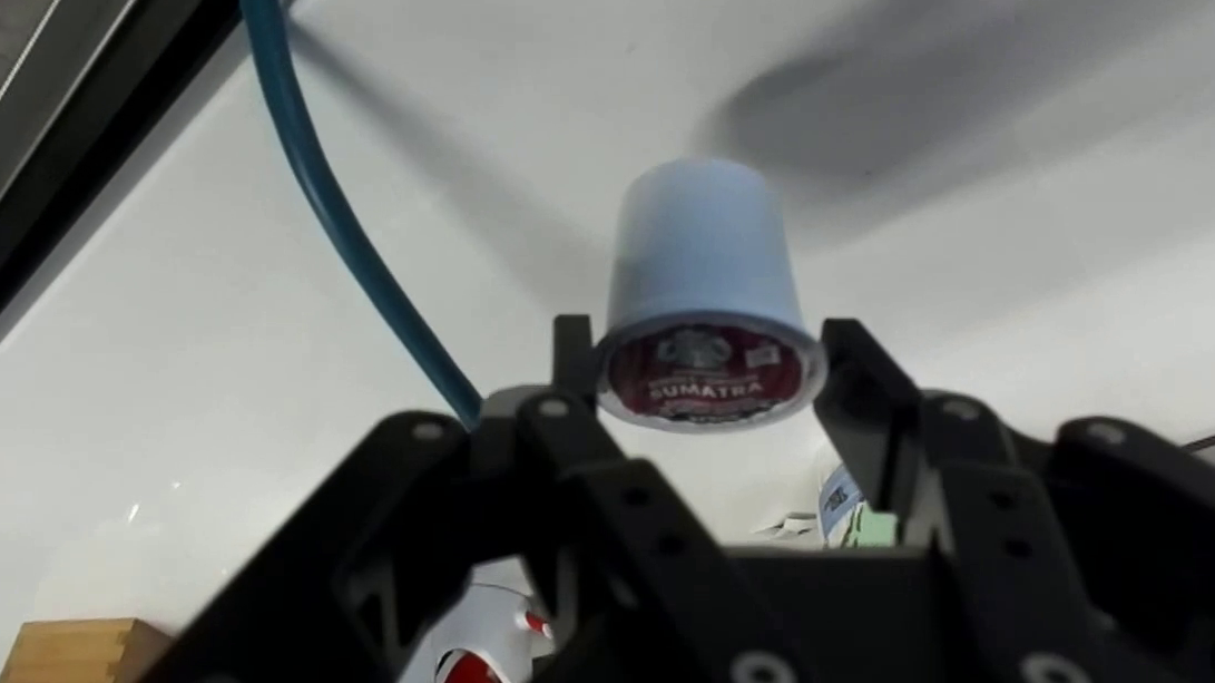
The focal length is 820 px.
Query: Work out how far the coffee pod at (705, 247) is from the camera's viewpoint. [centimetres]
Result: 16 cm
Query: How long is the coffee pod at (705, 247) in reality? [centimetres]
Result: 6 cm
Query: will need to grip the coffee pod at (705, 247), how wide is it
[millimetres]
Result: 37 mm
